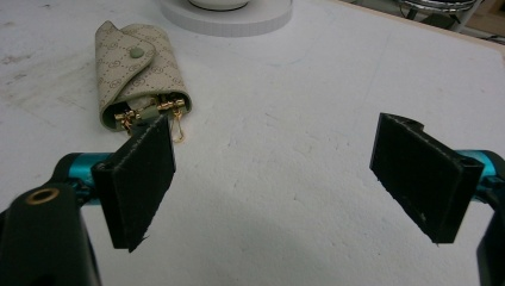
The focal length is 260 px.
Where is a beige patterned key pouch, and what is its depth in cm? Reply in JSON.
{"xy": [142, 92], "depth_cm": 17.3}
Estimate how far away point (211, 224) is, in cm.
14.3
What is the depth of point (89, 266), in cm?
4.7
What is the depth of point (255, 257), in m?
0.133
